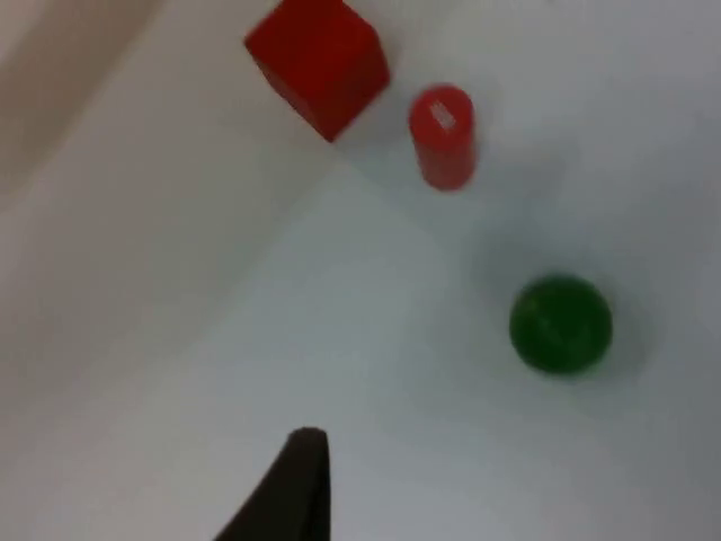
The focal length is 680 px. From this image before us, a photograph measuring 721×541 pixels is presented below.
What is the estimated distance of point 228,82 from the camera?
1.270ft

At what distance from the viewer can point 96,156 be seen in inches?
15.30

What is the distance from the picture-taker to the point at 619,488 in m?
0.317

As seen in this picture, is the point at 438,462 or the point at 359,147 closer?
the point at 438,462

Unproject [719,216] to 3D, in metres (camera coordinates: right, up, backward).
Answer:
(0.174, 0.035, -0.335)

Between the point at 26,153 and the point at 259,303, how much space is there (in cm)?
16.6

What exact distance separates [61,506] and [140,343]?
89 millimetres

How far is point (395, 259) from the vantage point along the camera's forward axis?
35.3cm

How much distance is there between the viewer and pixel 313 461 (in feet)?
0.331

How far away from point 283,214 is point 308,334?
0.066 metres

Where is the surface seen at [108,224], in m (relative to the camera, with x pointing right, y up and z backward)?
(-0.137, 0.036, -0.379)

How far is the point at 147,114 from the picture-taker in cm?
39.0

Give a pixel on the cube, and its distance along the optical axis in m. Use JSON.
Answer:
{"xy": [317, 64], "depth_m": 0.322}

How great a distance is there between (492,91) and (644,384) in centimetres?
16.7

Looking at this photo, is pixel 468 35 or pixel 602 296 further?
pixel 468 35

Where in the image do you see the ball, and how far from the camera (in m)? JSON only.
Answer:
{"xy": [559, 325], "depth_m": 0.299}

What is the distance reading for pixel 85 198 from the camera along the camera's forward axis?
384 millimetres

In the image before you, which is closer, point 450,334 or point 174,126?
point 450,334

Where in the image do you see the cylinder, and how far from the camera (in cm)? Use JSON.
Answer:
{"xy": [442, 136], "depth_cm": 29.7}

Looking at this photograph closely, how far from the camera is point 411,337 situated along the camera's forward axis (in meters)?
0.343
